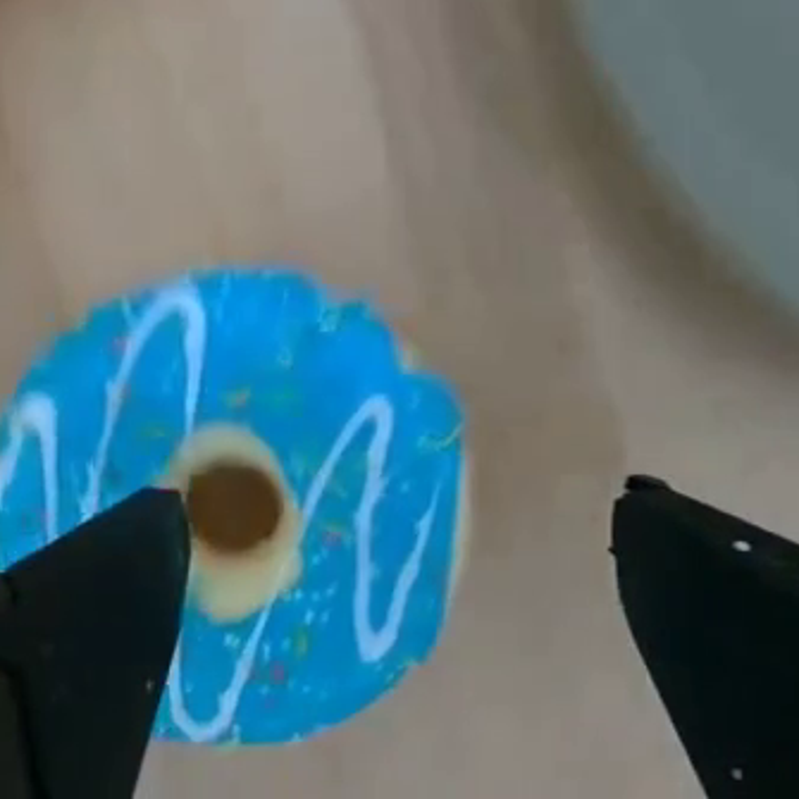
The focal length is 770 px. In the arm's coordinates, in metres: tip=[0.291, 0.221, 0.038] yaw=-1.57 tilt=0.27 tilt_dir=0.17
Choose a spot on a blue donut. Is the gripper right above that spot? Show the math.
Blue donut: pixel (223, 502)
Spot straight below the gripper: (396, 486)
Gap right in the picture: about -0.027 m
Gap up in the picture: about -0.002 m
Picture right, in the arm's axes = (cos(yaw), sin(yaw)) = (cos(-1.57), sin(-1.57)) = (0.001, -1.000)
Picture up, in the arm's axes = (-sin(yaw), cos(yaw)) = (1.000, 0.001)
Move = gap right * picture right + gap up * picture up = -0.027 * (0.001, -1.000) + (-0.002) * (1.000, 0.001) = (-0.002, 0.027) m
Goal = tip + move = (0.291, 0.221) + (-0.002, 0.027) = (0.289, 0.248) m
Length of the move = sqrt((-0.002)^2 + 0.027^2) = 0.027 m
Lined up (within 0.02 m)? 0.027 >= 0.02, so no
